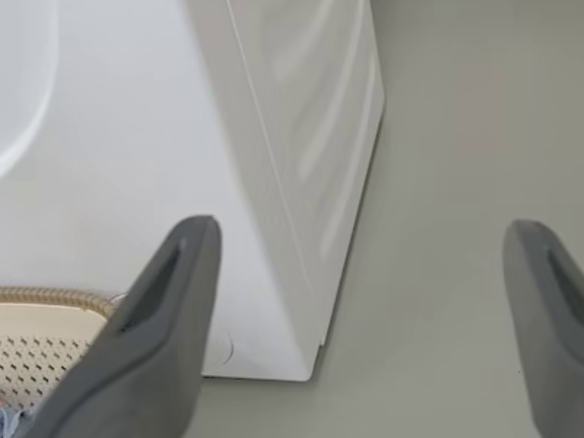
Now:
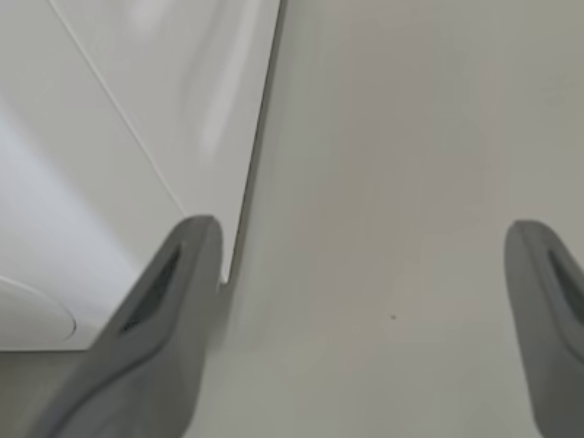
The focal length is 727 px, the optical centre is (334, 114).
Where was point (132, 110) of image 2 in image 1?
[295, 218]
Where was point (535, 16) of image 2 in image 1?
[546, 193]
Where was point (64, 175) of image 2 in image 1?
[268, 245]
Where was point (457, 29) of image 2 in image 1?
[492, 197]
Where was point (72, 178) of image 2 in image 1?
[270, 248]
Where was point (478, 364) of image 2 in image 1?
[486, 409]
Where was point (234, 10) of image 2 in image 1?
[345, 169]
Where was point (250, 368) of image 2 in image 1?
[336, 401]
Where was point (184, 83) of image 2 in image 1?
[318, 210]
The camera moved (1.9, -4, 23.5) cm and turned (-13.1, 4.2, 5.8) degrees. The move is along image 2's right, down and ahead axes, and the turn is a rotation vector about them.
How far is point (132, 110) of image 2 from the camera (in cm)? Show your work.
Match in image 1: (295, 218)
Lens distortion: small
Without the rotation = (295, 218) rotated by (13.1, -4.2, -5.8) degrees = (244, 57)
Parallax in x = 244 − 132 = 112 px
Pixels from centre = 244 − 334 = -90 px
Depth = (focal length × move right − pixels from centre × move ahead) ÷ parallax = (727 × 1.9 − (-90) × 23.5) ÷ 112 = (1381.3 − (-2115)) ÷ 112 = 3496.3 ÷ 112 = 31.2 cm
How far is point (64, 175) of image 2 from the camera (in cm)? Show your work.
Match in image 1: (268, 245)
Lens distortion: small
Without the rotation = (268, 245) rotated by (13.1, -4.2, -5.8) degrees = (220, 87)
Parallax in x = 220 − 64 = 156 px
Pixels from centre = 220 − 334 = -114 px
Depth = (focal length × move right − pixels from centre × move ahead) ÷ parallax = (727 × 1.9 − (-114) × 23.5) ÷ 156 = (1381.3 − (-2679)) ÷ 156 = 4060.3 ÷ 156 = 26.0 cm
